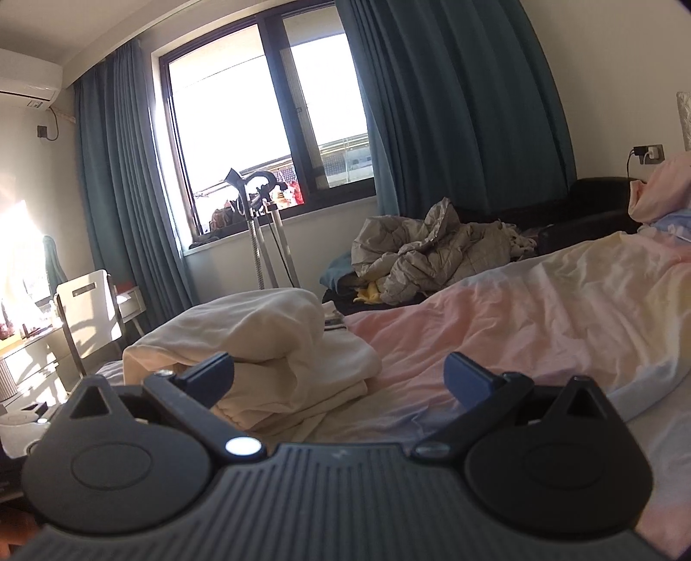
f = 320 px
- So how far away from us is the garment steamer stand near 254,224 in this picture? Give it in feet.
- roughly 4.6 ft
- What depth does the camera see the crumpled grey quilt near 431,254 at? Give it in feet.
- roughly 3.9 ft
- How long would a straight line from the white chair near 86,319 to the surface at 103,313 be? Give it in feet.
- roughly 0.4 ft
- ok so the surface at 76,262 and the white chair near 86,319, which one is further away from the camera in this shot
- the surface at 76,262
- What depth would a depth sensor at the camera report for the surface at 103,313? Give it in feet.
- roughly 4.0 ft
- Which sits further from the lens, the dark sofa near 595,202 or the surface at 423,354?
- the dark sofa near 595,202
